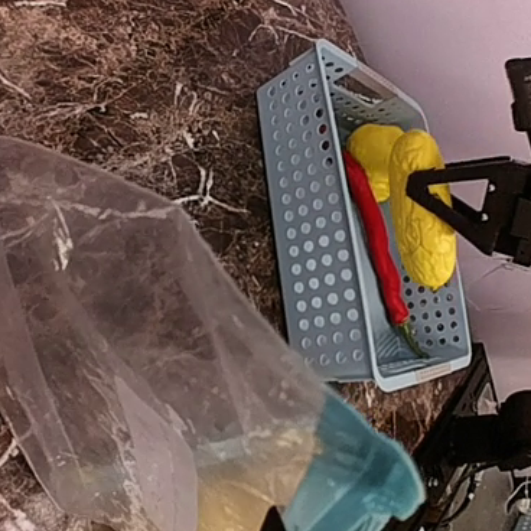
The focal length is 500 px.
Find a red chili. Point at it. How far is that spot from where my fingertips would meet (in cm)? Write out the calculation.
Where the fingertips would meet: pixel (296, 523), depth ≈ 9.2 cm
Red chili: pixel (372, 220), depth ≈ 51.9 cm
Forward = object depth - fingertip depth = 51.9 - 9.2 = 42.7 cm
Right of the fingertips ≈ 9.1 cm
Down from the fingertips ≈ -9.8 cm
Straight-line distance = √(forward² + right² + down²) = √(42.7² + 9.1² + (-9.8)²) = 44.7 cm
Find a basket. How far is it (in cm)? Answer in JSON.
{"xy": [357, 339], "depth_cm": 34.9}
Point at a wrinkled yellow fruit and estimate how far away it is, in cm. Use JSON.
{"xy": [427, 241], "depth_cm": 35.8}
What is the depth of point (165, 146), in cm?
35.0
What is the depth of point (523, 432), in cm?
49.3
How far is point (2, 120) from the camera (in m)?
0.254
